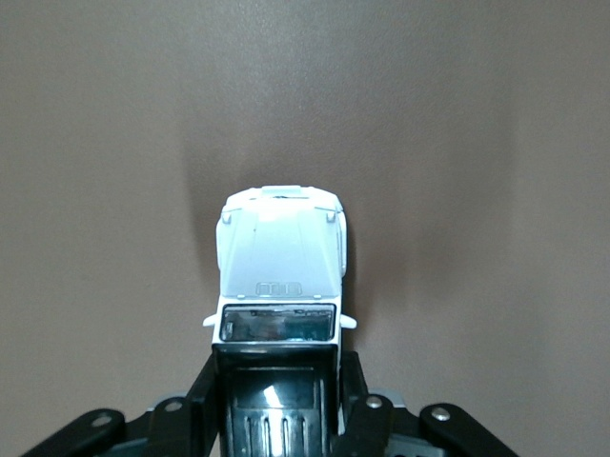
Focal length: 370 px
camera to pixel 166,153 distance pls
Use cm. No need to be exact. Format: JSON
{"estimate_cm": 16}
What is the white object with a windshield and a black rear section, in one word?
Car
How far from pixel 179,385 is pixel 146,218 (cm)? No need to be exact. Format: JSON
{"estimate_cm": 8}
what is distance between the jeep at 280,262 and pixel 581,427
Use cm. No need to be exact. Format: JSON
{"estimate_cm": 16}
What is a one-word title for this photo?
Gripped
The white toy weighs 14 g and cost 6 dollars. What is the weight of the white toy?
14 g
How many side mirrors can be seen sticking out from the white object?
There are two side mirrors.
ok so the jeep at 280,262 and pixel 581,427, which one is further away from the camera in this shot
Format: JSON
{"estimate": "pixel 581,427"}
